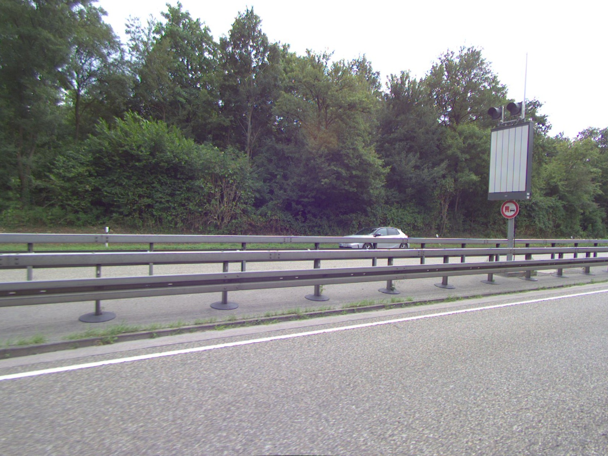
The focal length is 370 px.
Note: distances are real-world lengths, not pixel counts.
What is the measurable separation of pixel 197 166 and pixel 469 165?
25390 mm

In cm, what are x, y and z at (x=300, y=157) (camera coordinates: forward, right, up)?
(2940, -27, 528)

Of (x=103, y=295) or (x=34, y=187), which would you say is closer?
(x=103, y=295)

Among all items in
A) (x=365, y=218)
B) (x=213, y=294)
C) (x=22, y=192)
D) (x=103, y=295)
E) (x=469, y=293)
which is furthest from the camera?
(x=365, y=218)

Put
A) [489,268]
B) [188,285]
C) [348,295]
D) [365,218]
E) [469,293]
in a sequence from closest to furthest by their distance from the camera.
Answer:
[188,285]
[348,295]
[469,293]
[489,268]
[365,218]

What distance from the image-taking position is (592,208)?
5532 cm

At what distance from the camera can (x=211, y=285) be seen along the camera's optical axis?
6196 mm

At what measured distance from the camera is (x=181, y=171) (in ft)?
75.9

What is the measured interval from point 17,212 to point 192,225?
9.15m

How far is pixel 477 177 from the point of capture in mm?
35497

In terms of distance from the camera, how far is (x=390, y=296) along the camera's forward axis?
777cm

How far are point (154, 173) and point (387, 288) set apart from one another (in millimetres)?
17836

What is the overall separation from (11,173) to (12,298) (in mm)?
19170

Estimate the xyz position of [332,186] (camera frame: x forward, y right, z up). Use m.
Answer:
(27.13, 2.04, 2.89)

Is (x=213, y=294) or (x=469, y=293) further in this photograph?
(x=469, y=293)

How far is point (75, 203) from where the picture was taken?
2102 centimetres

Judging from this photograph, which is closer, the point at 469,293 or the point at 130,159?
the point at 469,293

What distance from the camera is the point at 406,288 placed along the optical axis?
29.1ft

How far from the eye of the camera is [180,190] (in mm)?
22750

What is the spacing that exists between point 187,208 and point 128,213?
3549 mm

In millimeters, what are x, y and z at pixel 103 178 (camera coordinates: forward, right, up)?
(21239, -11468, 2729)

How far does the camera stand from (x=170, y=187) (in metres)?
22.6

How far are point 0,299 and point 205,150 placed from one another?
64.3ft
